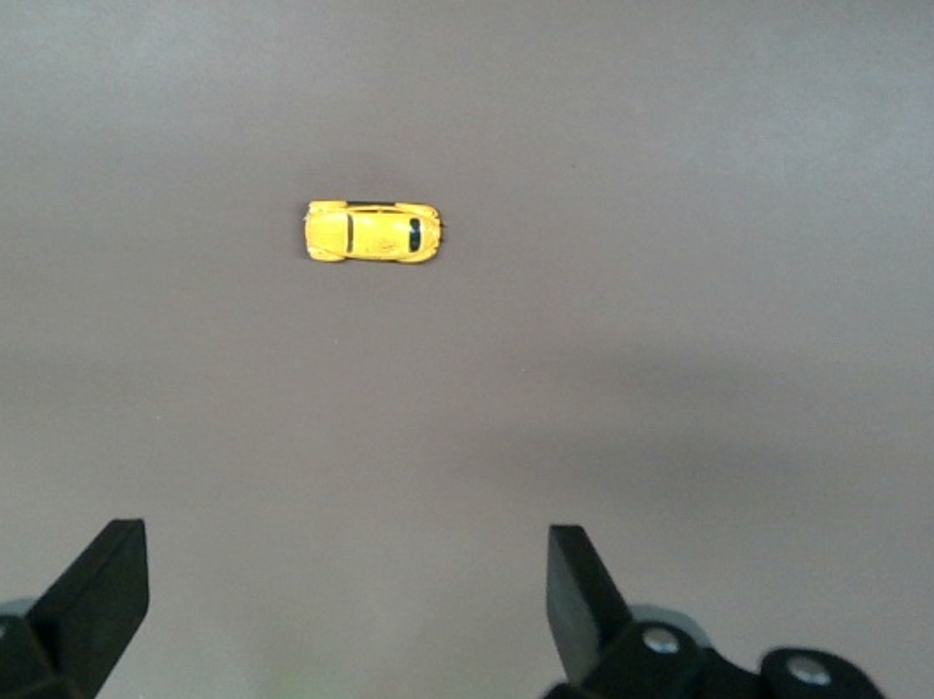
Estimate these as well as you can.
The width of the bright yellow beetle car is 0.04 m.
From the viewpoint of this photo, the bright yellow beetle car is 0.52 m away.
